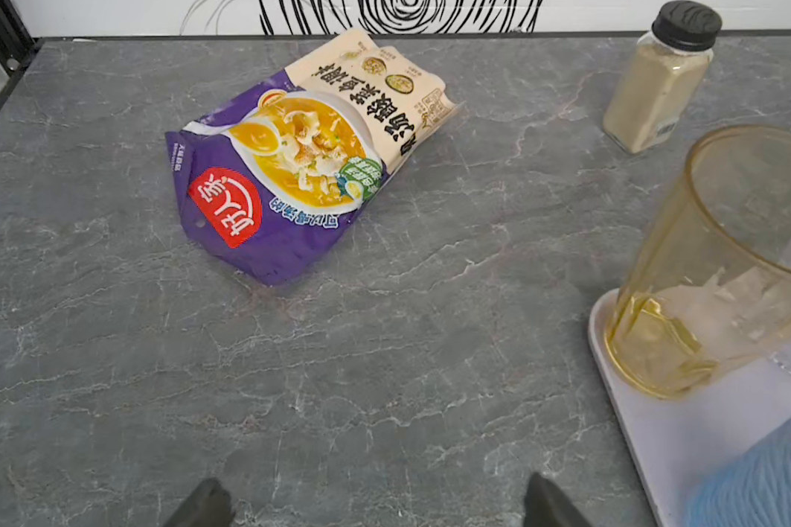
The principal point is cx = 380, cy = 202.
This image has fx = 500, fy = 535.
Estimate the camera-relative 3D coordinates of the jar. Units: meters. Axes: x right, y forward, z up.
[0.212, 0.373, 0.090]
